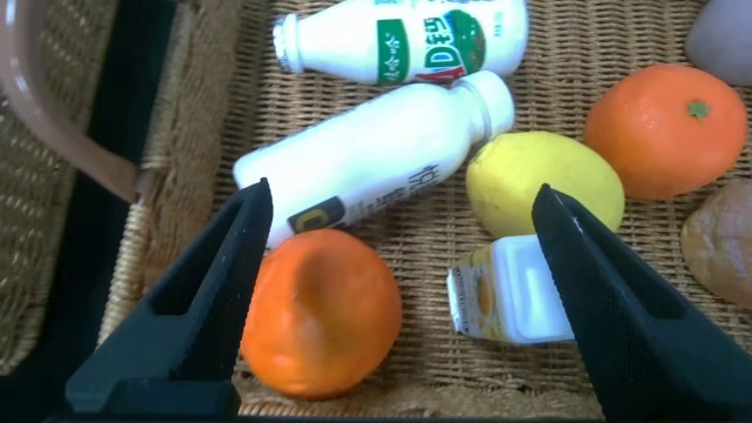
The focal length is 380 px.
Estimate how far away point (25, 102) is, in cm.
12.9
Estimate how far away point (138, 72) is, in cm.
26.3
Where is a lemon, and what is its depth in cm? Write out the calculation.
Position in the image: (525, 160)
Edges: (467, 187), (618, 178)
Span in the image = √((618 − 467)² + (187 − 178)²) = 151 px
Actual span ≈ 7.3 cm
Depth = focal length × actual span ÷ span in the image = 380 × 7.3 ÷ 151 = 18.4 cm
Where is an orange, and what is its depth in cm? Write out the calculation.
Position in the image: (666, 119)
Edges: (627, 76), (711, 181)
Span in the image = √((711 − 627)² + (181 − 76)²) = 134 px
Actual span ≈ 7.1 cm
Depth = focal length × actual span ÷ span in the image = 380 × 7.1 ÷ 134 = 20.1 cm
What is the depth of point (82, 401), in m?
0.060
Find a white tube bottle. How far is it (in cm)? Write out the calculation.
Position in the image: (388, 148)
Edges: (359, 106), (399, 199)
Span in the image = √((399 − 359)² + (199 − 106)²) = 101 px
Actual span ≈ 5.3 cm
Depth = focal length × actual span ÷ span in the image = 380 × 5.3 ÷ 101 = 19.9 cm
